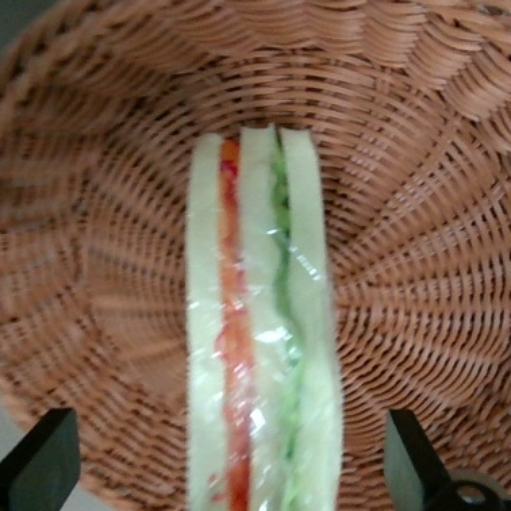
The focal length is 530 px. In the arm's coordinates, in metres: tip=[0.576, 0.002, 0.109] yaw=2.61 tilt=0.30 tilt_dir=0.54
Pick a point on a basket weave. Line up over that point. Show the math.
Basket weave: pixel (504, 218)
Going straight down, the gripper lands at: (242, 395)
Gap right in the picture: about 0.096 m
Gap up in the picture: about 0.036 m
Picture right, in the arm's axes = (cos(yaw), sin(yaw)) = (cos(2.61), sin(2.61)) = (-0.862, 0.507)
Picture up, in the arm's axes = (-sin(yaw), cos(yaw)) = (-0.507, -0.862)
Move = gap right * picture right + gap up * picture up = 0.096 * (-0.862, 0.507) + 0.036 * (-0.507, -0.862) = (-0.101, 0.018) m
Goal = tip + move = (0.576, 0.002) + (-0.101, 0.018) = (0.475, 0.020) m
Distance to move = sqrt((-0.101)^2 + 0.018^2) = 0.103 m
Already lined up (within 0.02 m)? 0.103 >= 0.02, so no
